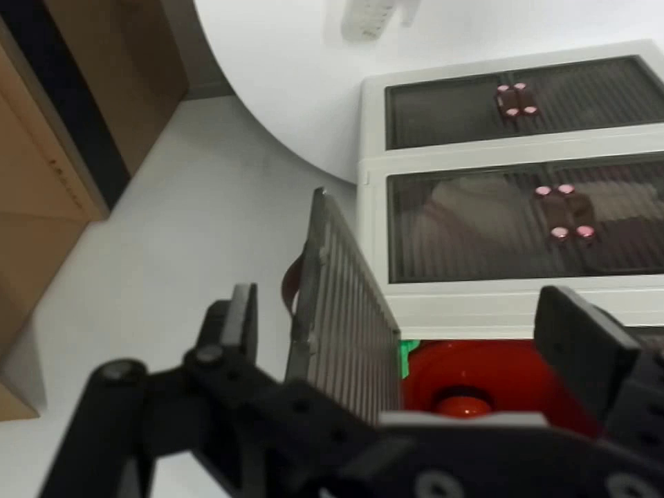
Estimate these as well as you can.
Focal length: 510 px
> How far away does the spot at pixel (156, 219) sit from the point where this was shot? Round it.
128 cm
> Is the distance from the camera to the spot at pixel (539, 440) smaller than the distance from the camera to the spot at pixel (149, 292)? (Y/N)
Y
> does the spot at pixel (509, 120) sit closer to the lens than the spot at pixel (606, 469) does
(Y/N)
N
